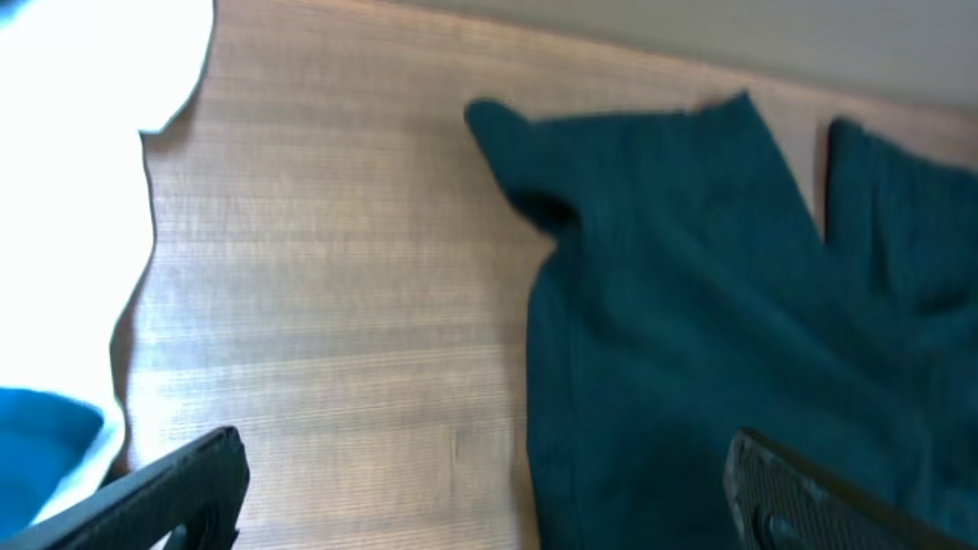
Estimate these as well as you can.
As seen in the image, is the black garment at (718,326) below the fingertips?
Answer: no
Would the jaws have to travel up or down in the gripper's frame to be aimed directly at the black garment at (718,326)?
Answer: down
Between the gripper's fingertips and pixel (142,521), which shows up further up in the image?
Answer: the gripper's fingertips
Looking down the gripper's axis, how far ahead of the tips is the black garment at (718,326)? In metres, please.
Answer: 0.227
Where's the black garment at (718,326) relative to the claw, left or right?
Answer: right
